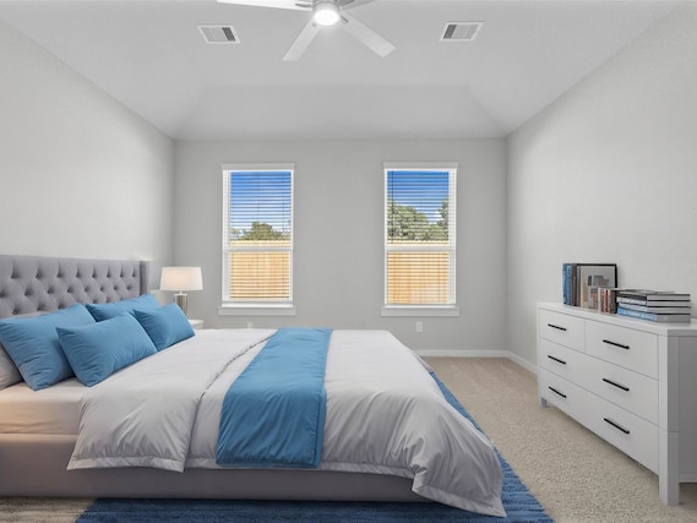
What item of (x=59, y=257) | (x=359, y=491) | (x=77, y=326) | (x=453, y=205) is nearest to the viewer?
(x=359, y=491)

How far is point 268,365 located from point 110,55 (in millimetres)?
2858

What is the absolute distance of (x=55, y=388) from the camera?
6.50 feet

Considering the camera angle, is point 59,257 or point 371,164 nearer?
point 59,257

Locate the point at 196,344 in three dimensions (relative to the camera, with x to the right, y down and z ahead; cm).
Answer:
(-106, 58, 287)

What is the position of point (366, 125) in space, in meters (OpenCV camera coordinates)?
(0.21, -1.57, 4.76)

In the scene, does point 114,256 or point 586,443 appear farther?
point 114,256

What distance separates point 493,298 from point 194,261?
3.61 metres

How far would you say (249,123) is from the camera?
15.4 ft

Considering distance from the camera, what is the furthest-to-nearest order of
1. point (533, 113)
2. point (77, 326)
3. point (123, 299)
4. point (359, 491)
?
point (533, 113) → point (123, 299) → point (77, 326) → point (359, 491)

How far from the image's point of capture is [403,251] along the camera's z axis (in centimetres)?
502

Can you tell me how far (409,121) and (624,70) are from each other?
219 cm

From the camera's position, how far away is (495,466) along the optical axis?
1819 millimetres

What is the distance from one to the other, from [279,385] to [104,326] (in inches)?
44.6

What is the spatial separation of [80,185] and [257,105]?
203cm

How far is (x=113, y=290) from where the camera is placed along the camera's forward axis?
344 cm

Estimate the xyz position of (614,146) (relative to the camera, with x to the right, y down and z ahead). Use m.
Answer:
(1.94, -0.84, 3.04)

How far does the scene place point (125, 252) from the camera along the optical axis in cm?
384

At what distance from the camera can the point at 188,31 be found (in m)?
3.31

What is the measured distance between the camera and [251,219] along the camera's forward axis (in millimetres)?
5027

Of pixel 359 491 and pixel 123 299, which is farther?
pixel 123 299

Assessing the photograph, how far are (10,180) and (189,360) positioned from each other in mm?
1618

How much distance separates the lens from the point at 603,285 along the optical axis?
2985 mm
